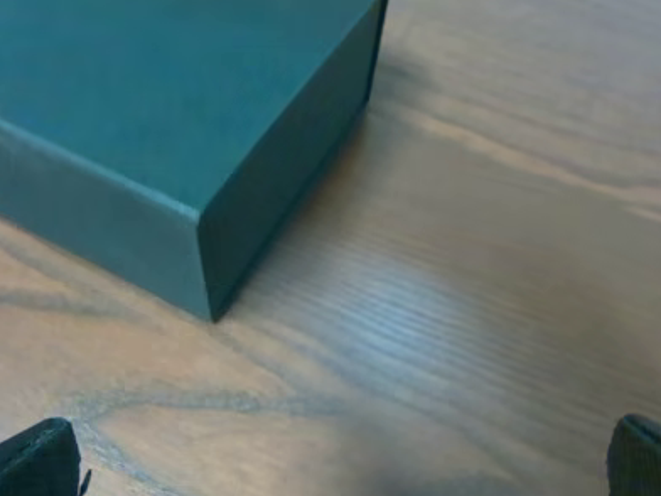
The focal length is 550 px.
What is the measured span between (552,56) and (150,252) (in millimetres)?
328

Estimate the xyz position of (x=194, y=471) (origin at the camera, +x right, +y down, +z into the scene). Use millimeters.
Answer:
(-54, 89, 217)

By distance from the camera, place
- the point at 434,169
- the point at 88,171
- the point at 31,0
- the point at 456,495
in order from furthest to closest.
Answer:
1. the point at 434,169
2. the point at 31,0
3. the point at 456,495
4. the point at 88,171

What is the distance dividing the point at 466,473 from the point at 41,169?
21.1 centimetres

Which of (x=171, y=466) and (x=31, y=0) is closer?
(x=171, y=466)

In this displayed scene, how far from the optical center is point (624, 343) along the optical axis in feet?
0.879

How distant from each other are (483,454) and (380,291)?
0.291ft

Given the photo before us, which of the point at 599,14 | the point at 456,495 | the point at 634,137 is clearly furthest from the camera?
the point at 599,14

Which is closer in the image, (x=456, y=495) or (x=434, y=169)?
(x=456, y=495)

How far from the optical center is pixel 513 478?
8.92 inches

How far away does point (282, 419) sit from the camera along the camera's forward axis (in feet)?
0.760

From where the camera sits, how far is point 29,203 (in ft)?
0.798

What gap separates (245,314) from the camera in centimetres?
25.9

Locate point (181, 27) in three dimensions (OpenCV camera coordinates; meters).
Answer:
(-0.066, -0.097, 0.243)

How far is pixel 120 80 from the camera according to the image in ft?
0.723

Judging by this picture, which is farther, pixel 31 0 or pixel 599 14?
pixel 599 14

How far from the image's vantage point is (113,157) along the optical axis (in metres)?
0.198

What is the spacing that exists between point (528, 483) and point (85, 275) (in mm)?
221

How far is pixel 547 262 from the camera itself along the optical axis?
11.53 inches

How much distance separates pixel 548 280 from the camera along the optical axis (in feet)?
0.937

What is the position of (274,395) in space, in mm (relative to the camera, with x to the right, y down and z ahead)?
(-25, 64, 238)

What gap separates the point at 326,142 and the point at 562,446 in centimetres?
19.0

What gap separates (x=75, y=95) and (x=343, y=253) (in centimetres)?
14.2
